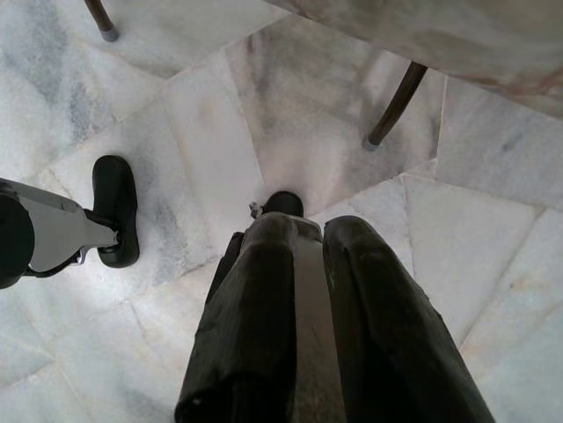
how far away is point x=51, y=306 from the camera in this shot

roughly 67.1 centimetres

how far behind point x=31, y=196, depth-wise, is point x=459, y=189?

roughly 24.1 centimetres

Work out how far point x=415, y=123 is from the camera's viewpoint.

roughly 59.7 centimetres

Point x=31, y=196 to point x=51, y=306, how far?

roughly 40.4 centimetres

